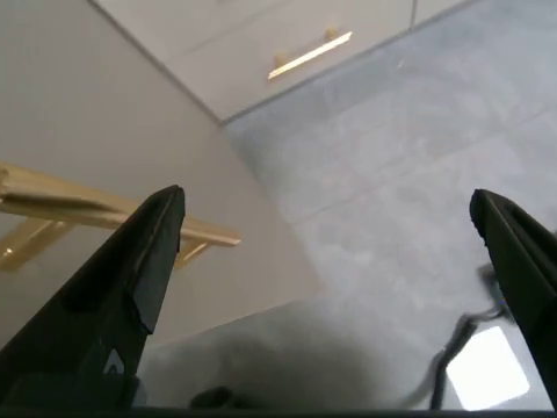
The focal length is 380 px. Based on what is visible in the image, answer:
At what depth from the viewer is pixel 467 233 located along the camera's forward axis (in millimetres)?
702

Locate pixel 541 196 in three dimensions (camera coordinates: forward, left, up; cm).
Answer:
(67.6, -49.0, 2.3)

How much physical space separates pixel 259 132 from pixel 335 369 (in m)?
0.53

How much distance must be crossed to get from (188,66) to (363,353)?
1.951ft

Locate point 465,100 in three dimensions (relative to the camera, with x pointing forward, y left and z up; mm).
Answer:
(761, -388, 225)

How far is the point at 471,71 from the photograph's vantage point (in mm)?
773

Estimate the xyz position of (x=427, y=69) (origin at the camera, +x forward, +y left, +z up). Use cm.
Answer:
(80.1, -32.3, 30.3)

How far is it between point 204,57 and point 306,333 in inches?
21.09

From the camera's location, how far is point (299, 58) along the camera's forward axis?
2.215 ft

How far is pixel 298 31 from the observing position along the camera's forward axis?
610 millimetres

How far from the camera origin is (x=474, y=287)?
26.90 inches

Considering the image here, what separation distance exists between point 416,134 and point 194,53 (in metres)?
0.46

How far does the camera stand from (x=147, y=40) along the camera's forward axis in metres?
0.52

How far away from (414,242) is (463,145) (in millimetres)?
219

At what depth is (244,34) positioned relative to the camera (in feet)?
1.88

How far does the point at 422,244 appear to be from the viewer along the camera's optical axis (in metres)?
0.72

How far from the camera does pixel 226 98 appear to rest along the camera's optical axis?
710mm

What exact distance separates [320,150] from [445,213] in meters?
0.29
